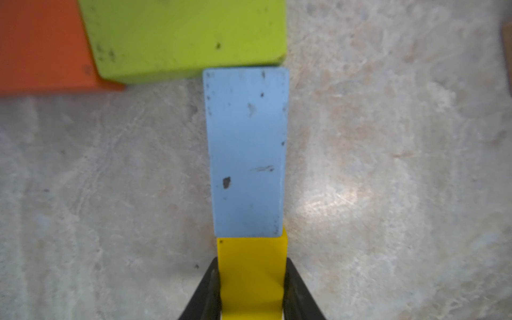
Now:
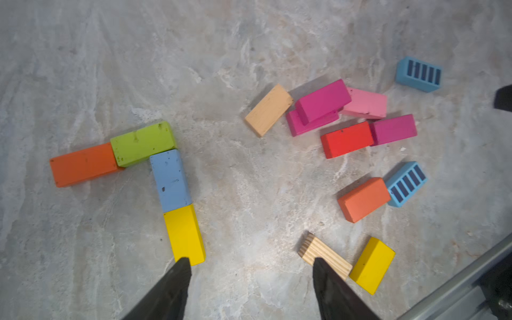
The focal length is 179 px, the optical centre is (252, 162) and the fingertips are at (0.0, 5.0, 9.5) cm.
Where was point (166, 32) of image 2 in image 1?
out of view
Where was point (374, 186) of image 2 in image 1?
out of view
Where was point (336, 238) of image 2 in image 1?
out of view
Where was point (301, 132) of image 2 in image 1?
out of view
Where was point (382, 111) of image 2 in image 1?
out of view
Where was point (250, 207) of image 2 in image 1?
[395, 255]
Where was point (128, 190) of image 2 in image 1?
[133, 149]
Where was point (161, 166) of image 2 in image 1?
[234, 114]
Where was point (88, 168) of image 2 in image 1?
[24, 62]
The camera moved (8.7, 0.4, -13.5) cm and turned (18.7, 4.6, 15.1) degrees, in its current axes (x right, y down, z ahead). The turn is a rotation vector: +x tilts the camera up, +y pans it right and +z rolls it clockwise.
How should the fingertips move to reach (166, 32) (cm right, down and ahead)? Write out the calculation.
Match in image 1: out of view, so can't triangulate
Depth ≈ 22.1 cm
Right of the camera ≈ -10.5 cm
Down from the camera ≈ -15.1 cm
From the fingertips = (right, down, depth) - fingertips = (-10.5, -15.1, 22.1) - (0.0, 5.0, 9.5) = (-10.5, -20.1, 12.6) cm
Between the fingers? no
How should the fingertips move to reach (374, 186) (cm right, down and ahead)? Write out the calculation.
Match in image 1: out of view, so can't triangulate
Depth ≈ 22.7 cm
Right of the camera ≈ 15.5 cm
Down from the camera ≈ 2.8 cm
From the fingertips = (right, down, depth) - fingertips = (15.5, 2.8, 22.7) - (0.0, 5.0, 9.5) = (15.5, -2.2, 13.2) cm
Between the fingers? no
